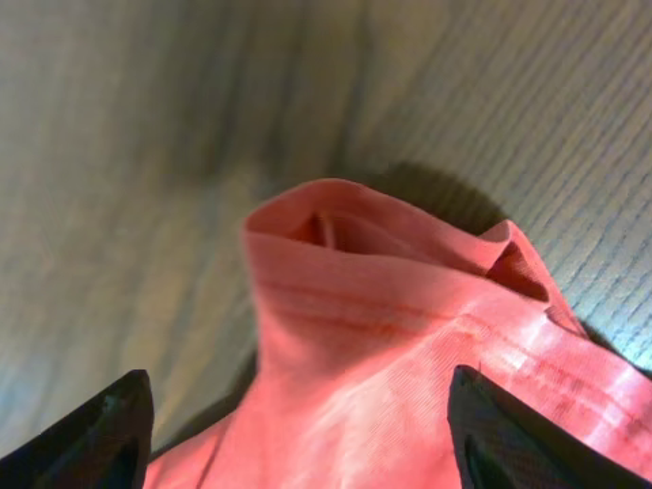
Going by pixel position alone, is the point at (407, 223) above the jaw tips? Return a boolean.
True.

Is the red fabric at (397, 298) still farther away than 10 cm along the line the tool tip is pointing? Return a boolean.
False

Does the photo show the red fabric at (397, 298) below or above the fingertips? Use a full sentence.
The red fabric at (397, 298) appears above the fingertips in the photo.

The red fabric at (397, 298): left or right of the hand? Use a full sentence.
Compared with the jaws, the red fabric at (397, 298) is off to the right.

